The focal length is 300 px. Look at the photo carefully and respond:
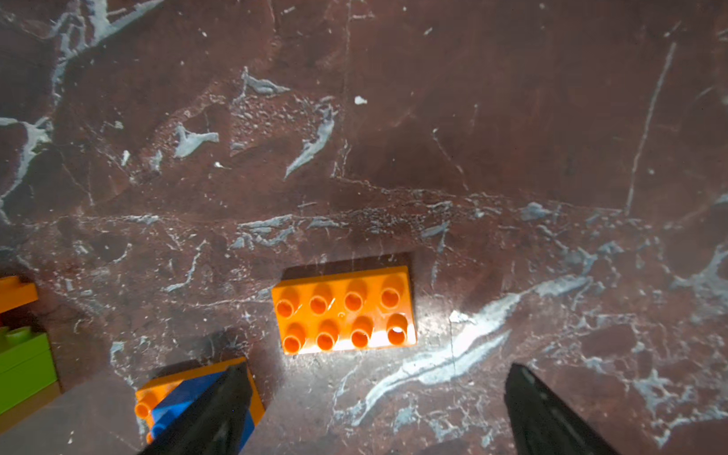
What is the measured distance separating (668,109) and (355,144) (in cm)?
12.3

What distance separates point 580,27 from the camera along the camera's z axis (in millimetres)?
108

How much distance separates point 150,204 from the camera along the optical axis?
0.159 meters

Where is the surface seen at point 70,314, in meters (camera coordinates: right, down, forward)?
(-0.170, 0.047, 0.184)

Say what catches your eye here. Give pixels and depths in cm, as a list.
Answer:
- eight-stud orange brick (344, 309): 14.0 cm

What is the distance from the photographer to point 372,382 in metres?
0.155

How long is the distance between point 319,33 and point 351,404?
166 mm

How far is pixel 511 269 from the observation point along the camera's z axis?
0.130 meters

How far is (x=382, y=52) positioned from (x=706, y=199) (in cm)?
13.9

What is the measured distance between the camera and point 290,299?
5.54 inches

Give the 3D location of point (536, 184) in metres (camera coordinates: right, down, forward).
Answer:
(0.072, -0.017, 0.122)

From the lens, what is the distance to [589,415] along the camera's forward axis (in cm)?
13.6

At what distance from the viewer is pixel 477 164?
0.125 m

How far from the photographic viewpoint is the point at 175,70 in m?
0.142

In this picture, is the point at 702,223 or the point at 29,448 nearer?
the point at 702,223

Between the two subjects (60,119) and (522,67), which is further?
(60,119)

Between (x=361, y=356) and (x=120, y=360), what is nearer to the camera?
(x=361, y=356)

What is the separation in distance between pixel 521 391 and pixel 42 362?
0.255 metres
